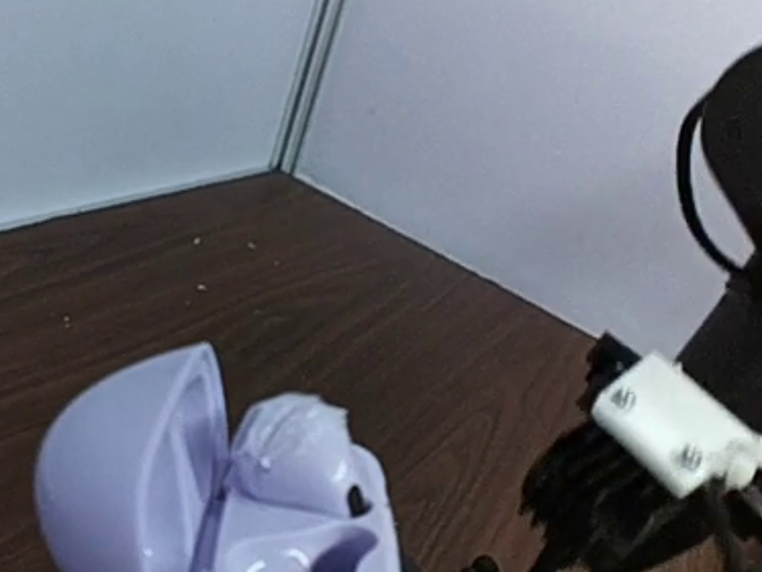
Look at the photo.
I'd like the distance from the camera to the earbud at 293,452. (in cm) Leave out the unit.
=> 7.6
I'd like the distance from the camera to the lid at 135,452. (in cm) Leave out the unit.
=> 6.5
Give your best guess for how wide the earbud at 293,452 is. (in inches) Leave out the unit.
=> 0.6
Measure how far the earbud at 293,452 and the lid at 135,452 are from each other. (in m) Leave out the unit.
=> 0.020
